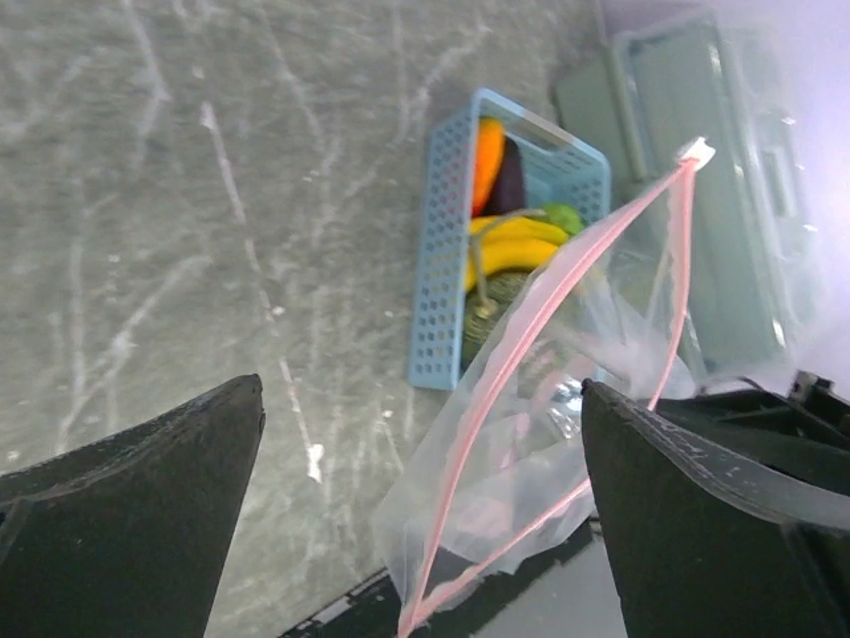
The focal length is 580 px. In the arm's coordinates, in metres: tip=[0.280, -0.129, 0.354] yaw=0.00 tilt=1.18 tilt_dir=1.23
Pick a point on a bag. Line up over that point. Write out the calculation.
Bag: at (488, 499)
Going straight down, the gripper lands at: (140, 405)
Error right in the picture ≈ 0.068 m
Error up in the picture ≈ -0.037 m
Picture right, in the arm's axes = (cos(yaw), sin(yaw)) = (cos(0.00), sin(0.00)) = (1.000, 0.000)
Picture up, in the arm's axes = (-sin(yaw), cos(yaw)) = (0.000, 1.000)
Move = error right × picture right + error up × picture up = 0.068 × (1.000, 0.000) + (-0.037) × (0.000, 1.000) = (0.068, -0.037) m
New position = tip + move = (0.280, -0.129) + (0.068, -0.037) = (0.348, -0.166) m
Distance to move = √(0.068² + (-0.037)²) = 0.077 m
Lined up to begin with (within 0.02 m)? 0.077 ≥ 0.02, so no
